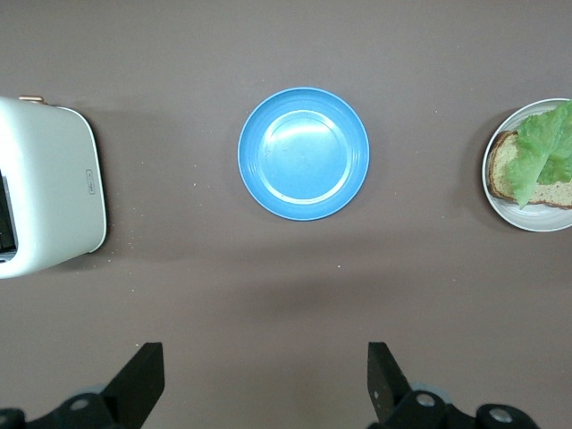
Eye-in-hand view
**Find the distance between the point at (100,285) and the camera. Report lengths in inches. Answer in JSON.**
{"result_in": 23.4}

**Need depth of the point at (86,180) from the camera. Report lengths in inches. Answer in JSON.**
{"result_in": 20.1}

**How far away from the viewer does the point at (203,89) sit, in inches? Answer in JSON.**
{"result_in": 21.1}

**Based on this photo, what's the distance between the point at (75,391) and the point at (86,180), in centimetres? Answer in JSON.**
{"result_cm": 40.1}

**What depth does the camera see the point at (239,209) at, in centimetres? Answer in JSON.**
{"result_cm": 56.5}

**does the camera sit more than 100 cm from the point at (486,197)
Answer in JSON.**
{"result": false}

